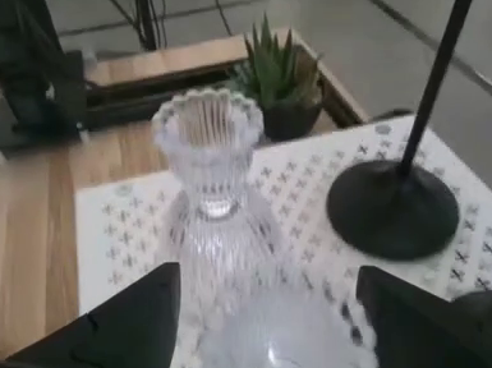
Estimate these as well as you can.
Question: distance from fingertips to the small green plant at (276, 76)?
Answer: 14 inches

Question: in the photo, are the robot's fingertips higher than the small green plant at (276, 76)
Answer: no

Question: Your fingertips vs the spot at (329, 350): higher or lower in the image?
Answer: higher

